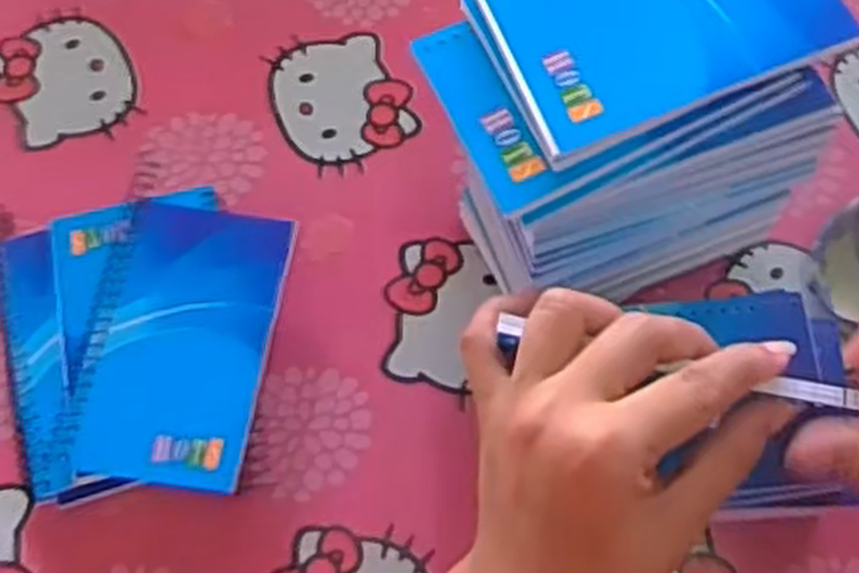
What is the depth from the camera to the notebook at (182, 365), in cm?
47.6
